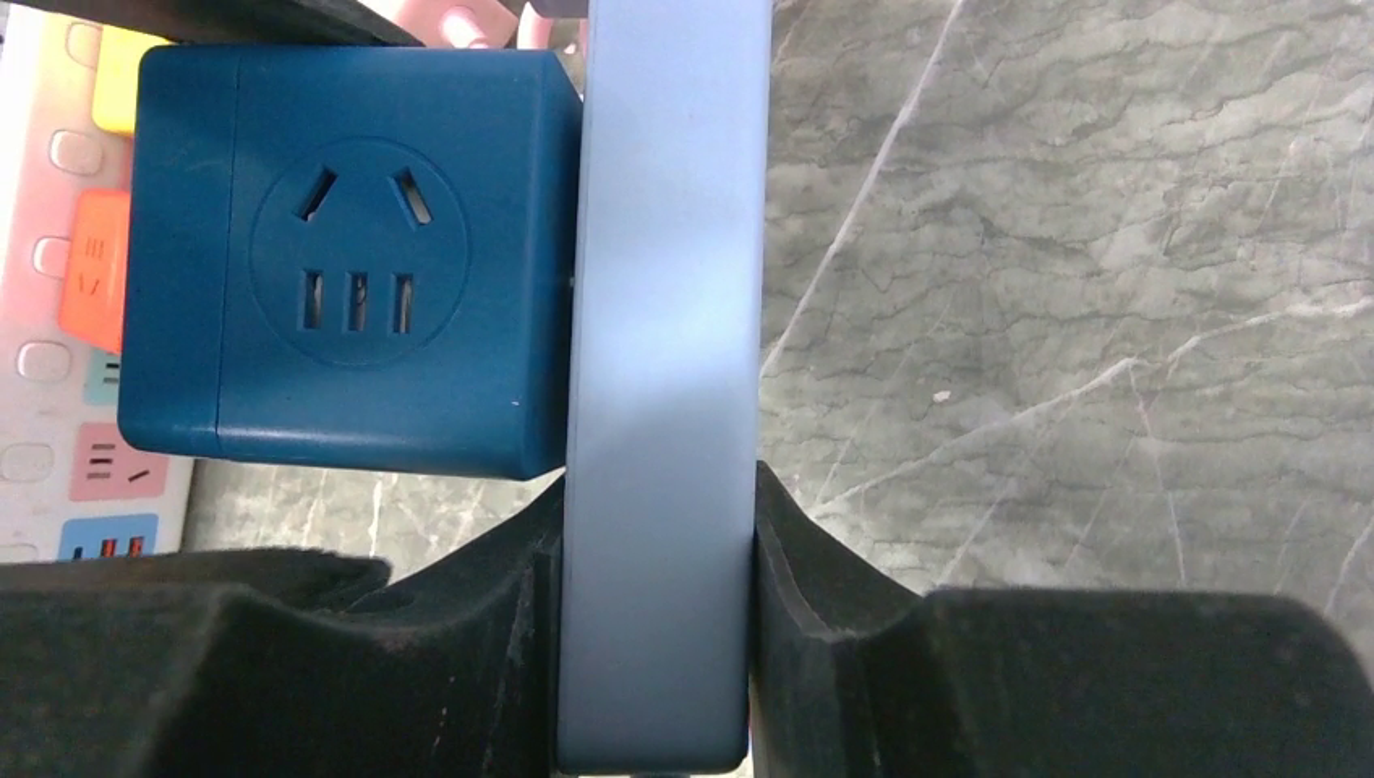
1. How far should the jaws open to grab the blue cube socket near (x=355, y=222)?
0.061 metres
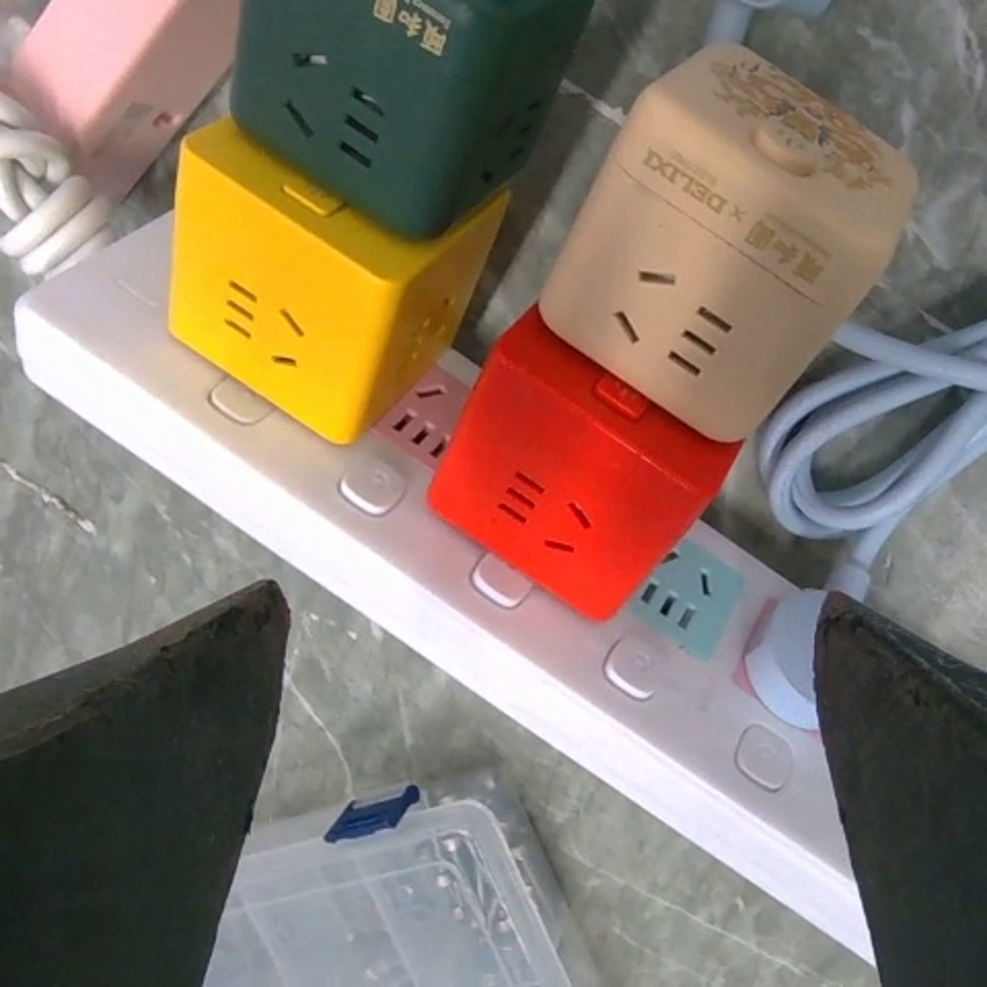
2. How far should the jaws open to grab the plug near (x=743, y=216)?
0.055 metres
